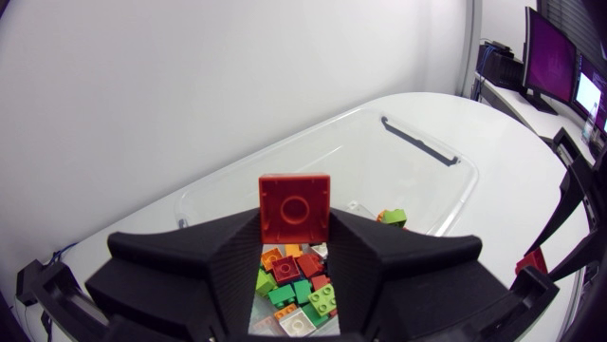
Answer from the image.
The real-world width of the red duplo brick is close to 3.2 centimetres.
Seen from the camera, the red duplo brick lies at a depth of 9.6 centimetres.
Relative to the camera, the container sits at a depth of 23.1 centimetres.
